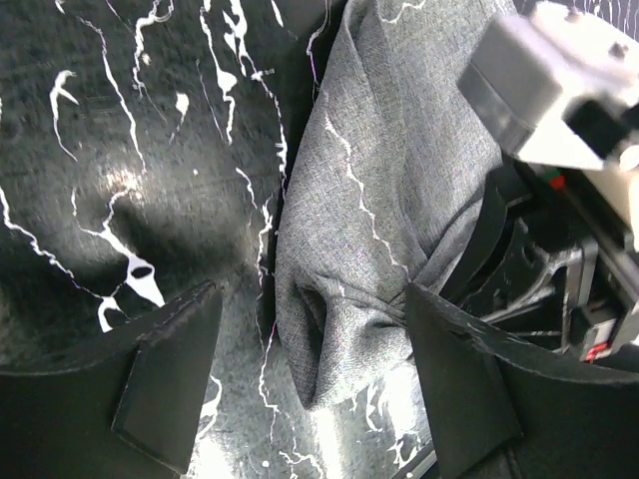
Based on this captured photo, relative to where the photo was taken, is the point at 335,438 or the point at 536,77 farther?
the point at 335,438

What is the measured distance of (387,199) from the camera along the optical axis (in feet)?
0.685

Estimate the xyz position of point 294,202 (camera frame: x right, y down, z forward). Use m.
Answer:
(-0.012, -0.019, 0.178)

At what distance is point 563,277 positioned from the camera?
13.8 centimetres

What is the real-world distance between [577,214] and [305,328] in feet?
0.402

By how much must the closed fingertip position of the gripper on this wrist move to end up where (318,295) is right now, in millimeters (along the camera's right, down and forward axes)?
(0, 7, 42)

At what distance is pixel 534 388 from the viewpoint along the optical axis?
0.214ft

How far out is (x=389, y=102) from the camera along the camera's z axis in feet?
0.607

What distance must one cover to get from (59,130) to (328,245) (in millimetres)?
118

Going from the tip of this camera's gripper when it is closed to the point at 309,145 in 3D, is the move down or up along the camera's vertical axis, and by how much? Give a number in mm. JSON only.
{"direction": "up", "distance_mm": 64}

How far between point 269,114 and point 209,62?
32 millimetres

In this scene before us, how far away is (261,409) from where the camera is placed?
0.192 metres

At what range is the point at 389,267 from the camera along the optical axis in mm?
225

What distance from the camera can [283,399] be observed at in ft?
0.655

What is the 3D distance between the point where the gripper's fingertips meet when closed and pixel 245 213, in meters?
0.050

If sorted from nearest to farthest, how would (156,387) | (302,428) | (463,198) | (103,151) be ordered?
(156,387), (103,151), (302,428), (463,198)

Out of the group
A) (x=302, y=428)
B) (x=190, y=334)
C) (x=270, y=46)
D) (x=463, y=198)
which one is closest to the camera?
(x=190, y=334)

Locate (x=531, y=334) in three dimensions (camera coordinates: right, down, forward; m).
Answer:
(0.098, 0.043, 0.180)

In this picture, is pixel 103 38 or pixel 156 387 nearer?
pixel 156 387

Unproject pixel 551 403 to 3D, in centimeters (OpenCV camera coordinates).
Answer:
(3.6, 2.5, 6.1)

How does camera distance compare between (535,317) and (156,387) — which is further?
(535,317)

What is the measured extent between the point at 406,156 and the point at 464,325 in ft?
0.479

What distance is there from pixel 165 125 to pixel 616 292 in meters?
0.178

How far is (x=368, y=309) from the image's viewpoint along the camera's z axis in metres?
0.207

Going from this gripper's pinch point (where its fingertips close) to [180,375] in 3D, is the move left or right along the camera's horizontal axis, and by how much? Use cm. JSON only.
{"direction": "left", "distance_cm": 3.6}

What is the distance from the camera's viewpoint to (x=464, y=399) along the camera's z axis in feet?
0.310

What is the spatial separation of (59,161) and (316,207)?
10.1 cm
